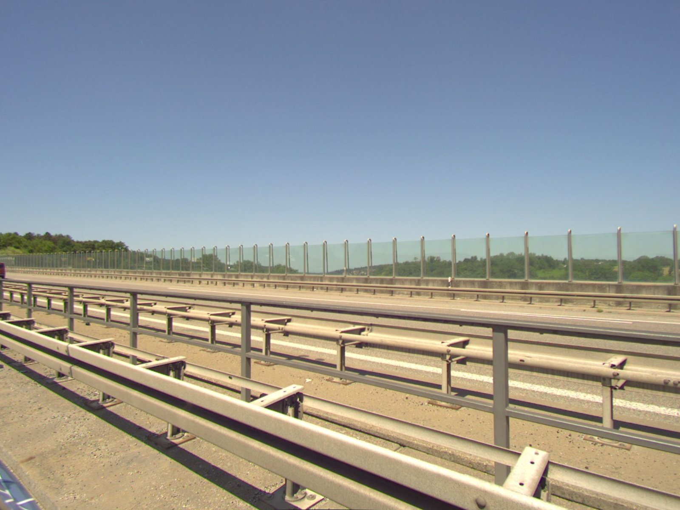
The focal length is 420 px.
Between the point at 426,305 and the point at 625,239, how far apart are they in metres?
9.28

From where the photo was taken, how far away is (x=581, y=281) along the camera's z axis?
20629 millimetres

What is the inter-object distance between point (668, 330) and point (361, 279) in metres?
18.2

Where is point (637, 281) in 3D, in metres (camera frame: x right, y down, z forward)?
(13.18, 1.17, 19.26)

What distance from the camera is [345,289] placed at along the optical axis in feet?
92.0

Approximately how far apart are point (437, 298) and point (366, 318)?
12.1 m

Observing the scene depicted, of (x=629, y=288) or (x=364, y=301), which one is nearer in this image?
(x=629, y=288)

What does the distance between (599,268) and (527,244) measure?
3.38m

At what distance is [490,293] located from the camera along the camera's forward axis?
867 inches

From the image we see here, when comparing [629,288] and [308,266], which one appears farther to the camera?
[308,266]

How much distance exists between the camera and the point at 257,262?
35777mm

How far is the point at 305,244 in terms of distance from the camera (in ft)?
105

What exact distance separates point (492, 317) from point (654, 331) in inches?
184

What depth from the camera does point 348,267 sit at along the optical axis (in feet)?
97.2

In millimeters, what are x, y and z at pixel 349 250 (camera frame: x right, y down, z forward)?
(616, -302, 29701)

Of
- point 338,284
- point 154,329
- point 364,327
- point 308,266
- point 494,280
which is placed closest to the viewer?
point 154,329

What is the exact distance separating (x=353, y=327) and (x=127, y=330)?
553cm

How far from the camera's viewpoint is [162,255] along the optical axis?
151 ft

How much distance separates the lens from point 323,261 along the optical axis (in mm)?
30950

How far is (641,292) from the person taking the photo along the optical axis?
1903 cm

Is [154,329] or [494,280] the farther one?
[494,280]

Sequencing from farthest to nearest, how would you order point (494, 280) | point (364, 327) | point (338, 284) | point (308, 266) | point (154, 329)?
point (308, 266)
point (338, 284)
point (494, 280)
point (364, 327)
point (154, 329)

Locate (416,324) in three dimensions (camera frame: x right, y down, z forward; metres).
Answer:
(2.29, 2.01, 12.78)
